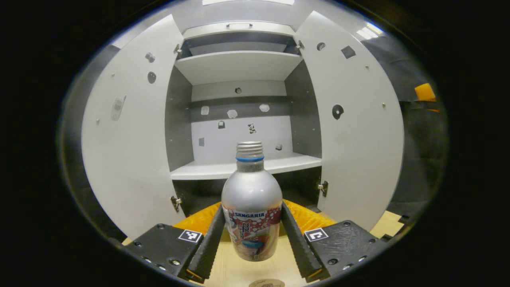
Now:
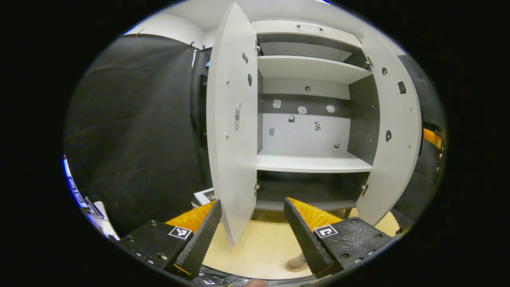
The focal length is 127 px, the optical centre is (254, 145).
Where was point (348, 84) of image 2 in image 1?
[283, 79]
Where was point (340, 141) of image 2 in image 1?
[282, 142]
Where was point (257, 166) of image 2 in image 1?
[173, 176]
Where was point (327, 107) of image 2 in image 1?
[261, 107]
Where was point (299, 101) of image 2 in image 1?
[229, 105]
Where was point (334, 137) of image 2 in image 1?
[274, 138]
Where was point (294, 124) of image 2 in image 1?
[225, 130]
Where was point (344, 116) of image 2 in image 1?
[282, 113]
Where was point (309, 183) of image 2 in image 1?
hidden
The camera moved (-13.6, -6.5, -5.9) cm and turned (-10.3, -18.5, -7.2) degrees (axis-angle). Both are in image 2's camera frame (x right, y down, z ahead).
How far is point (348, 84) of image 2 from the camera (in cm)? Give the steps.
Match in image 1: (283, 79)
Lens distortion: too large to triangulate
Depth ≈ 46.8 cm
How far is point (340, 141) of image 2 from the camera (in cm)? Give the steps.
Match in image 1: (282, 142)
Lens distortion: too large to triangulate
Depth ≈ 57.3 cm
